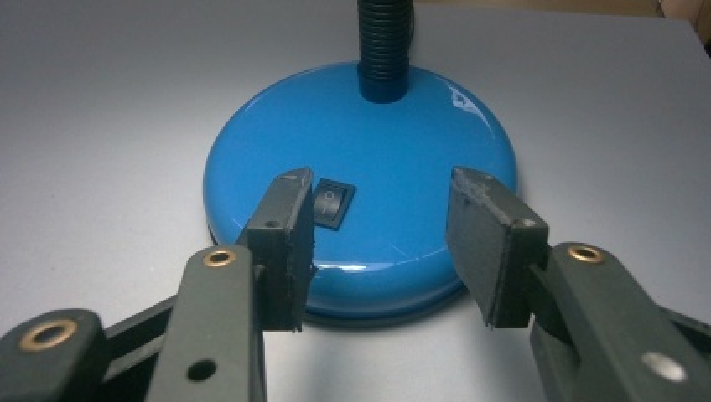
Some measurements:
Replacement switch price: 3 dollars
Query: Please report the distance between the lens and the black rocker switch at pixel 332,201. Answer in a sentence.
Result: The range from the camera to the black rocker switch at pixel 332,201 is 14.0 cm.
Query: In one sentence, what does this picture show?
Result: The picture shows a robot gripper's open jaws in front of a round, shiny blue base, possibly a desk lamp's, with a flexible-looking black neck.
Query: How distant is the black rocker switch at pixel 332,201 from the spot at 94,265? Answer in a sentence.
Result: The 3D distance between the spot at 94,265 and the black rocker switch at pixel 332,201 comes to 11.1 cm.
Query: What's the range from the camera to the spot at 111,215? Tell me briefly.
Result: The depth of the spot at 111,215 is 17.5 cm.
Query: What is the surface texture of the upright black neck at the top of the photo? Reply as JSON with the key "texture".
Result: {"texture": "ribbed"}
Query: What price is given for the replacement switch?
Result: 3 dollars
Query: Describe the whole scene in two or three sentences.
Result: A glossy blue round base with a black switch and a ribbed black neck stands on a plain grey surface. Two dark gripper jaws reach in from the bottom of the view, one on each side, with brass-coloured rings on their joints.
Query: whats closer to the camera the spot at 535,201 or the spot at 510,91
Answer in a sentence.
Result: In this photo, of the spot at 535,201 and the spot at 510,91, the one closer to the camera is the spot at 535,201.
